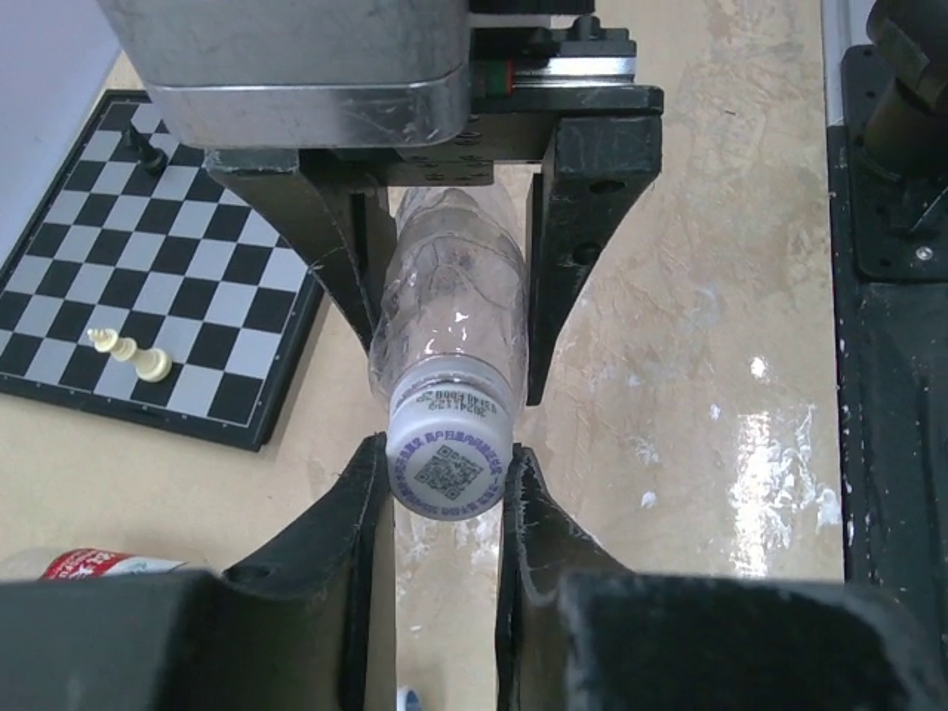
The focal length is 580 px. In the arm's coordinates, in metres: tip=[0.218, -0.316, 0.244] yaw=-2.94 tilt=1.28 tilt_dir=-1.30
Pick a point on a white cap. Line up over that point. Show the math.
White cap: at (449, 451)
Where the gripper would land: (451, 455)
Error right in the image: about 0.005 m
Error up in the image: about -0.005 m
Image right, in the arm's axes = (cos(yaw), sin(yaw)) = (cos(-2.94), sin(-2.94)) = (-0.980, -0.200)
Image up, in the arm's axes = (-sin(yaw), cos(yaw)) = (0.200, -0.980)
Move = error right * image right + error up * image up = 0.005 * (-0.980, -0.200) + (-0.005) * (0.200, -0.980) = (-0.006, 0.004) m
New position = tip + move = (0.218, -0.316) + (-0.006, 0.004) = (0.212, -0.312) m
Length of the move = sqrt((-0.006)^2 + 0.004^2) = 0.007 m
Lined up before moving (within 0.02 m)? 0.007 < 0.02, so yes
